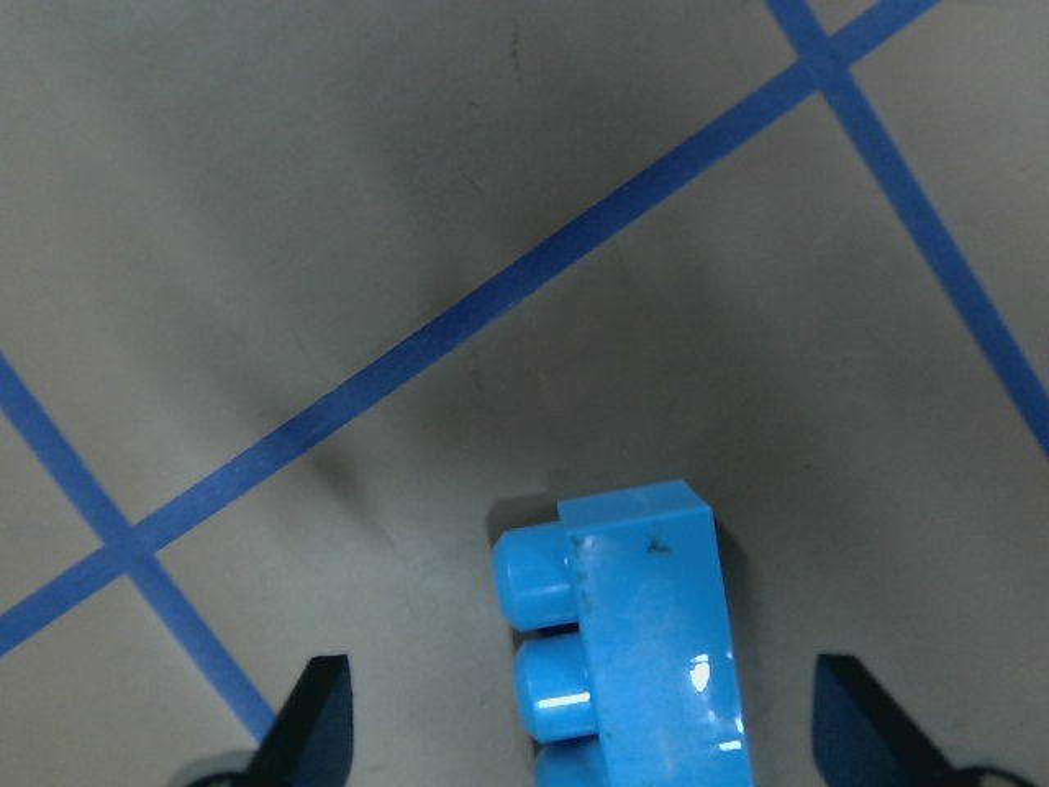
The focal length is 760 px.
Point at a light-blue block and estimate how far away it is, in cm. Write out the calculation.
Pixel: (631, 704)
Endpoints: (517, 663), (730, 631)
Size in pixels = √((730 - 517)² + (663 - 631)²) = 215 px
Real size ≈ 5.6 cm
Distance from the camera = focal length × real size / size in pixels = 760 × 5.6 / 215 = 19.8 cm
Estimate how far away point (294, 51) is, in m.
0.196
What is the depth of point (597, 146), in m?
0.201
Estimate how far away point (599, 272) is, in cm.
20.4
